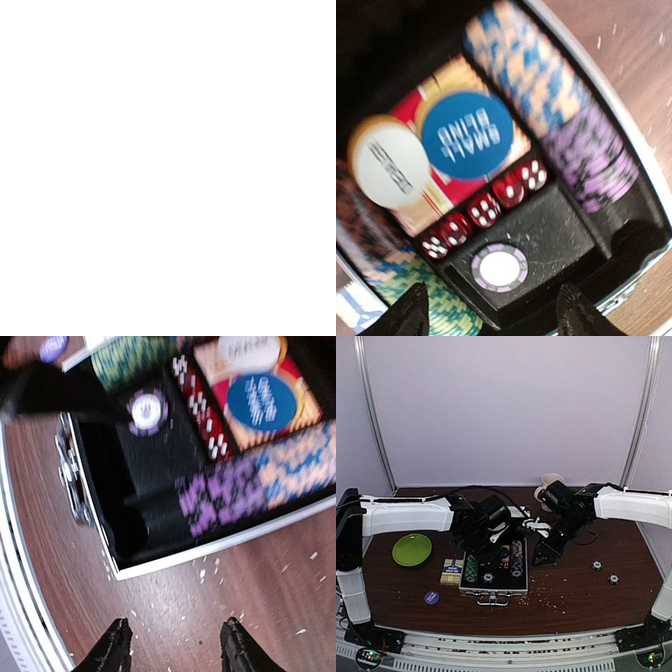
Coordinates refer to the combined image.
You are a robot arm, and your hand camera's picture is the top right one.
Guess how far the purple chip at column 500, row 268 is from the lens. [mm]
About 155 millimetres
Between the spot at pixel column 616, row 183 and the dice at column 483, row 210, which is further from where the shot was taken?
The dice at column 483, row 210
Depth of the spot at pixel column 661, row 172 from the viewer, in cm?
About 16.3 centimetres
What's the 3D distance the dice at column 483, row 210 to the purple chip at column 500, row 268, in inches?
About 1.9 inches
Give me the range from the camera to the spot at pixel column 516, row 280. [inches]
About 6.2 inches
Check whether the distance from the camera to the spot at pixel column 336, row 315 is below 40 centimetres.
Yes
